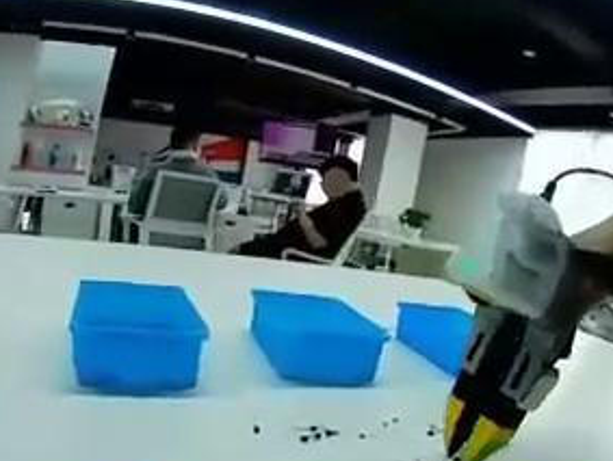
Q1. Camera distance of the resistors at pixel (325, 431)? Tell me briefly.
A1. 0.333 metres, roughly.

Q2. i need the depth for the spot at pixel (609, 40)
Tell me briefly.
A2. Roughly 2.592 metres from the viewpoint.

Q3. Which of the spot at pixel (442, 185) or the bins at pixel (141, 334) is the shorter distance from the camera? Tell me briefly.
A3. the bins at pixel (141, 334)

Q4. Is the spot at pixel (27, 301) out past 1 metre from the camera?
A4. No

